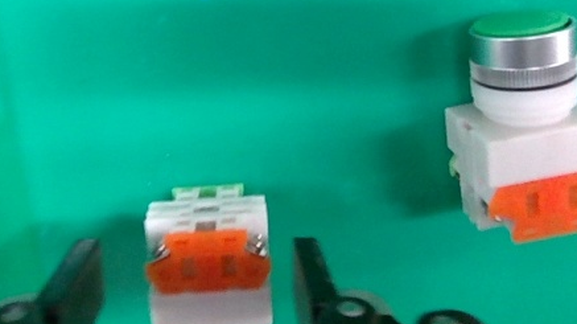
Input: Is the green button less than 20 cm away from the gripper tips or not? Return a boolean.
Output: True
